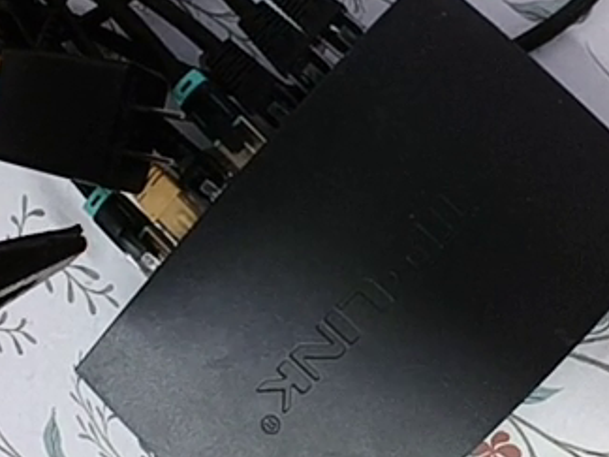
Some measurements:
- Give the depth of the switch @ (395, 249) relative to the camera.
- 6.6 in
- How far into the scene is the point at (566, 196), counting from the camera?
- 6.2 in
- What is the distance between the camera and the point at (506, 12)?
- 7.5 in
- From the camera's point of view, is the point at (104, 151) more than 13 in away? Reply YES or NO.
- NO
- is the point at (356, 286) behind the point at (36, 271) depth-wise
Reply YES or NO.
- YES
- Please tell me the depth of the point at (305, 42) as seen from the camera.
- 7.0 in
